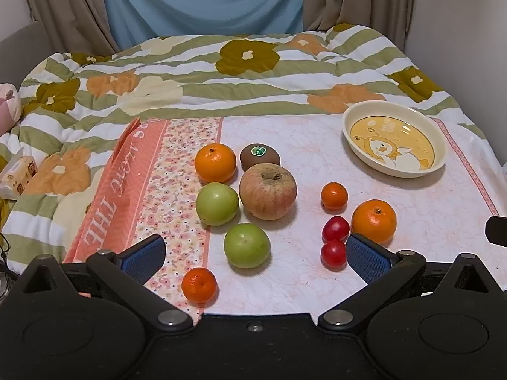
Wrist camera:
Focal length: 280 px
Prompt: how wide would u say the red-yellow apple is
Report lengths in mm.
Response: Somewhere near 69 mm.

Prompt: In this picture, how far from the camera is the red-yellow apple? Report lengths in mm.
Response: It's about 327 mm away.

